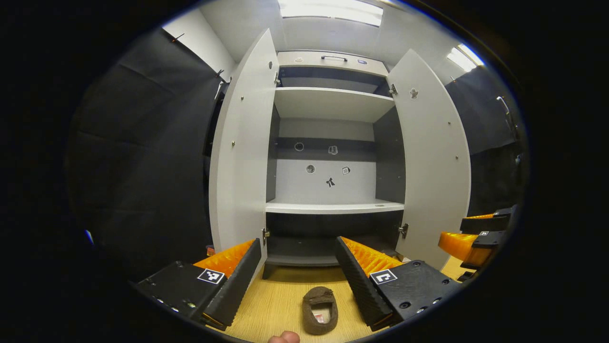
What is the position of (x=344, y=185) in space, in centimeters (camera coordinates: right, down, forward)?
(20.3, 6.1, 72.1)

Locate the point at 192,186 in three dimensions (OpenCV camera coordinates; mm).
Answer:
(-610, 81, 676)

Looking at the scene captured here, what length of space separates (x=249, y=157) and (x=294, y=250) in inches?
16.67

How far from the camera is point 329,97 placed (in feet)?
1.679

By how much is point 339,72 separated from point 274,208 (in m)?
0.666

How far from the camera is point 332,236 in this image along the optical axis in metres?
0.666

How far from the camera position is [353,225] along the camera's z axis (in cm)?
68.1

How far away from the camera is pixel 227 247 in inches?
7.61

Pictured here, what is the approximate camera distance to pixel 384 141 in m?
0.609

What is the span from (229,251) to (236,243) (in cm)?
14.0

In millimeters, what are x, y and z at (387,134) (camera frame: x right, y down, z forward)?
(372, -196, 572)

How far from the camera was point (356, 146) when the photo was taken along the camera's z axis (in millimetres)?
726

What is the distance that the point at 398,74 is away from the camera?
14.51 inches

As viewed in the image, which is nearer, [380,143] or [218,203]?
[218,203]

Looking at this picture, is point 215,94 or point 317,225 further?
point 215,94

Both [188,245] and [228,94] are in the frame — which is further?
[188,245]

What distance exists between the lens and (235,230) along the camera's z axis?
23.2 centimetres

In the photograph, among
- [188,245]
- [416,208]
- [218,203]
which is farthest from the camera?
[188,245]

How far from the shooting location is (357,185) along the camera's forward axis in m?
0.721

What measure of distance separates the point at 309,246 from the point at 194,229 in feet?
2.092

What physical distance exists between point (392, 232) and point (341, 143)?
1.711ft

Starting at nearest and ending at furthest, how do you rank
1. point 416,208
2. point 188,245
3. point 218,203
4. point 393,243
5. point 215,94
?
point 218,203 < point 416,208 < point 393,243 < point 188,245 < point 215,94

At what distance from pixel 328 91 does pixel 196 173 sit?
0.814 m
